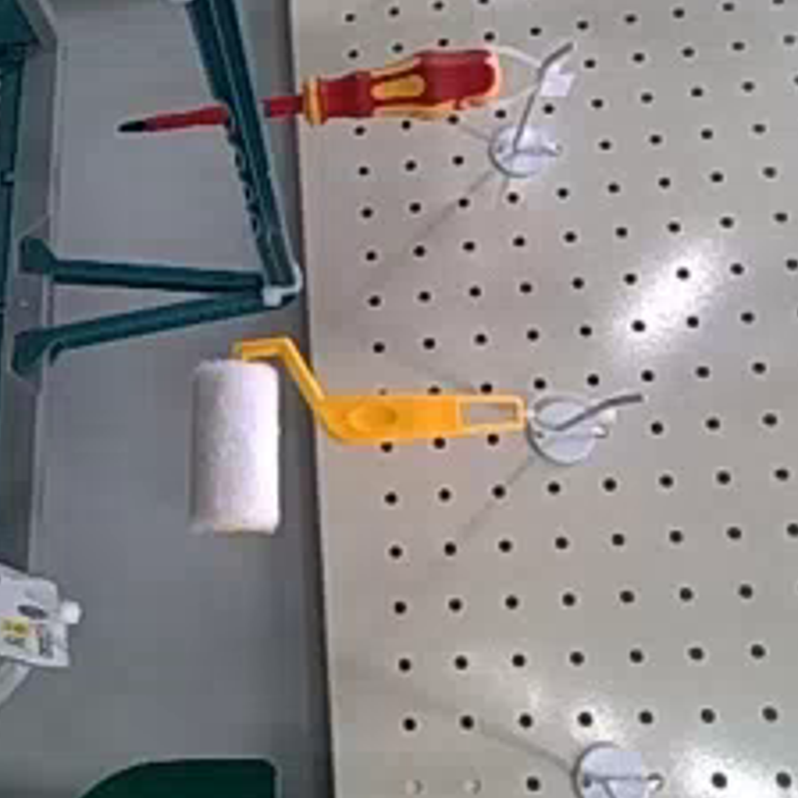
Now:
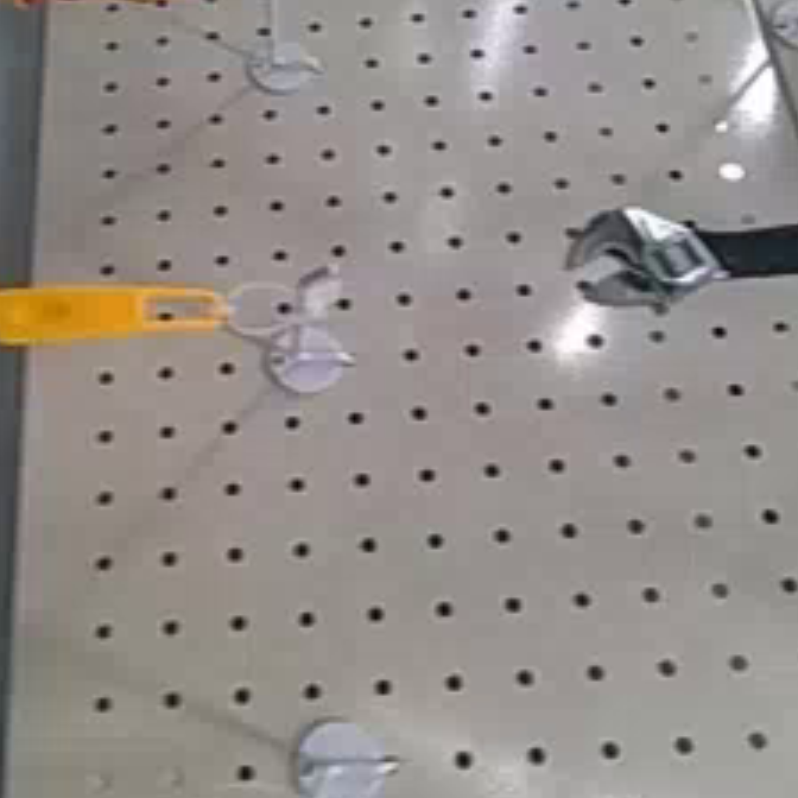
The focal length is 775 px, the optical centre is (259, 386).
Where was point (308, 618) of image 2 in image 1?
[578, 657]
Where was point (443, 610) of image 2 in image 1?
[696, 654]
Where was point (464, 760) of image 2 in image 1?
[720, 780]
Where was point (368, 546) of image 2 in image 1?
[627, 597]
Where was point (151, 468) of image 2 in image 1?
[434, 526]
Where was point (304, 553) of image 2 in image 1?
[571, 602]
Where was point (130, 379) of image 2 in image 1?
[408, 448]
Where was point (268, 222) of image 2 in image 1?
[520, 302]
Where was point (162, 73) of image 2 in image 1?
[409, 156]
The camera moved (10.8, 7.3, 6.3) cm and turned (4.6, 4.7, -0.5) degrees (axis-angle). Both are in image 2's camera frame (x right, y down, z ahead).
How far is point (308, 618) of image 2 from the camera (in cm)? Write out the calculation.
Same point in image 1: (578, 657)
Lens distortion: small
Without the rotation = (578, 657) rotated by (-4.6, -4.7, 0.5) degrees = (512, 722)
Disparity in x = 512 − 308 = 204 px
Pixels from centre = 512 − 259 = 253 px
Depth = (focal length × move right − pixels from centre × move ahead) ÷ disparity = (775 × 10.8 − 253 × 6.3) ÷ 204 = (8370 − 1593.9) ÷ 204 = 6776.1 ÷ 204 = 33.2 cm
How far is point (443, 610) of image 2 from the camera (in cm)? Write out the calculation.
Same point in image 1: (696, 654)
Lens distortion: small
Without the rotation = (696, 654) rotated by (-4.6, -4.7, 0.5) degrees = (625, 716)
Disparity in x = 625 − 443 = 182 px
Pixels from centre = 625 − 259 = 366 px
Depth = (focal length × move right − pixels from centre × move ahead) ÷ disparity = (775 × 10.8 − 366 × 6.3) ÷ 182 = (8370 − 2305.8) ÷ 182 = 6064.2 ÷ 182 = 33.3 cm
